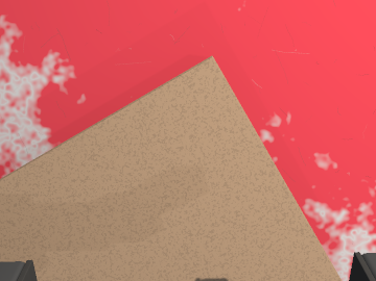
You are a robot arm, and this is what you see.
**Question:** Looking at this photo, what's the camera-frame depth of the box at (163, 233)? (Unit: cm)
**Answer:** About 21.2 centimetres.

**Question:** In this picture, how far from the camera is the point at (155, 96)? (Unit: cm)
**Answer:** Looks like 20.1 centimetres.

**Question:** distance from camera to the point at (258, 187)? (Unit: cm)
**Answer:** Close to 20.7 centimetres.

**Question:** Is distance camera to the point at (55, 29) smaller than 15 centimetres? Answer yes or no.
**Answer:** No.

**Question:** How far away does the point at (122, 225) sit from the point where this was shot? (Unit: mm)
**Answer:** 212 millimetres.

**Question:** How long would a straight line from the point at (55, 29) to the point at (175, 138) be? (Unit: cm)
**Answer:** Looks like 9.2 centimetres.

